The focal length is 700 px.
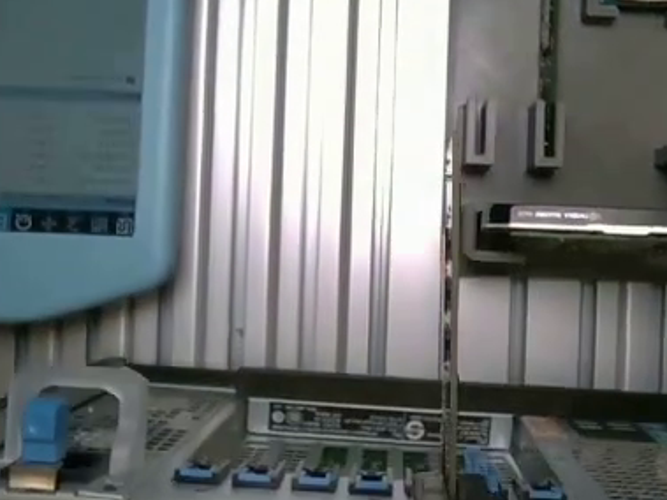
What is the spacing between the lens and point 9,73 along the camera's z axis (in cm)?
37.2

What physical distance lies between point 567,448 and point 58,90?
309 mm

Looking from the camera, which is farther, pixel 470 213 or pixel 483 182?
pixel 483 182

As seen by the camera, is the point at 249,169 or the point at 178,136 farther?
the point at 249,169

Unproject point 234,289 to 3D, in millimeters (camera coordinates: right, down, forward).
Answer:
(-54, 22, 394)

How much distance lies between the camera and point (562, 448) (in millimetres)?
306

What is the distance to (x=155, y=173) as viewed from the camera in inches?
14.25

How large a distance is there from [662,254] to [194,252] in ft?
0.855

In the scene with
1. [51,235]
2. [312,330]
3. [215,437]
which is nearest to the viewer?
[215,437]

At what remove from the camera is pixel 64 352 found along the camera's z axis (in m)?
0.402

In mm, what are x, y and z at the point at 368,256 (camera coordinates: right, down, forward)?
(20, 3, 388)

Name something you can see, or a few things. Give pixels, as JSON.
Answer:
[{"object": "ram", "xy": [449, 303]}]

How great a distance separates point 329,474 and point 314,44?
23.9 cm

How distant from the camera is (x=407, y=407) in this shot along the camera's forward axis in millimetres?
373

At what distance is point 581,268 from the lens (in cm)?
37.8

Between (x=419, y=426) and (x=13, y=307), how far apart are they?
0.715 feet

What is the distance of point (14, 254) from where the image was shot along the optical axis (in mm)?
364

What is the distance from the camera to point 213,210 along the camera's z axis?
1.295 feet
